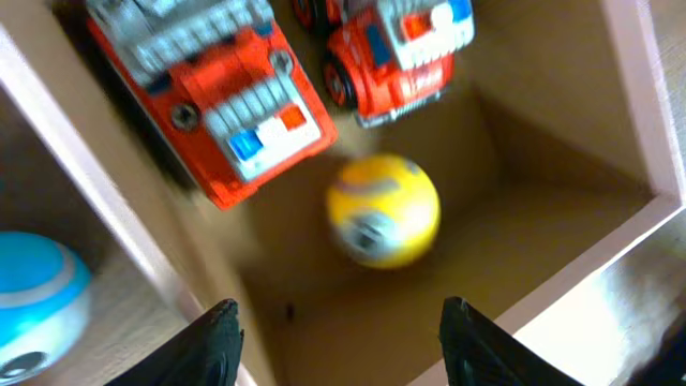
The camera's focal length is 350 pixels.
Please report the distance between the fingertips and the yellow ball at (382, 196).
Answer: About 8.1 centimeters.
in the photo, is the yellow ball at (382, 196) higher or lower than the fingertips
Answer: Higher.
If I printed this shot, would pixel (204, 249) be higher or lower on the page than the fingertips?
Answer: Higher.
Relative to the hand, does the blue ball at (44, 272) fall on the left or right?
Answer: Left.
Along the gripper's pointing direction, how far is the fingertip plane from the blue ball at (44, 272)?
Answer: About 3.8 centimeters.
